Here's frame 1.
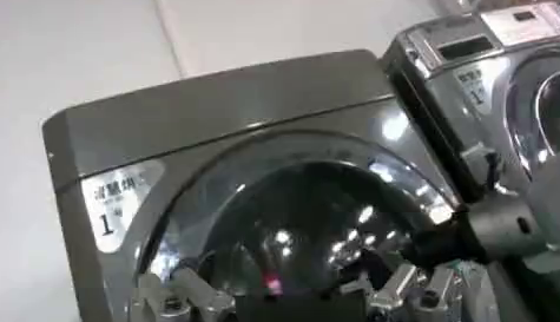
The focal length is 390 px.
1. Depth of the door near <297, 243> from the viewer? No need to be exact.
The camera is 637 mm from the door near <297, 243>.
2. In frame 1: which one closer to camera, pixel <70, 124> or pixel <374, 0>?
Pixel <70, 124> is closer.
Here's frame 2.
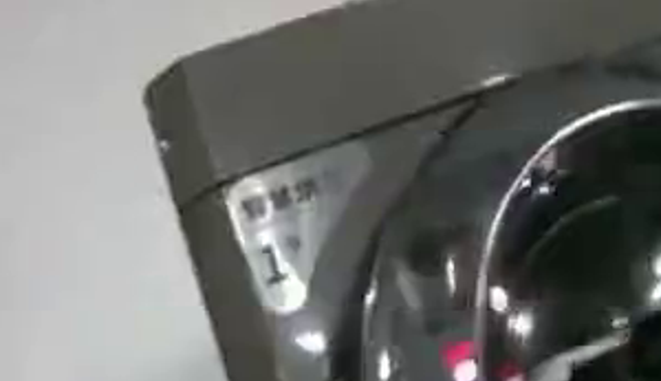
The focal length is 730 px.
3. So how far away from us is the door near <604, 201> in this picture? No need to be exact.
Roughly 616 mm from the viewpoint.
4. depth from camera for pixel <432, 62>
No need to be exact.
Around 692 mm.
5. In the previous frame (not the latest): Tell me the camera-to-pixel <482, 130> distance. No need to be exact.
830 mm or so.
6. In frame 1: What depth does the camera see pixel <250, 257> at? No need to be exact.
Depth: 604 mm.
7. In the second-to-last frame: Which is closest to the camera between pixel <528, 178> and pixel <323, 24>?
That would be pixel <528, 178>.
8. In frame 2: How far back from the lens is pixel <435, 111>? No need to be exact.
Around 670 mm.
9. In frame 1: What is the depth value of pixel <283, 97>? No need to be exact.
Estimated at 763 mm.
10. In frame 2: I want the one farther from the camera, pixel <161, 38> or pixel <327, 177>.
Farther: pixel <161, 38>
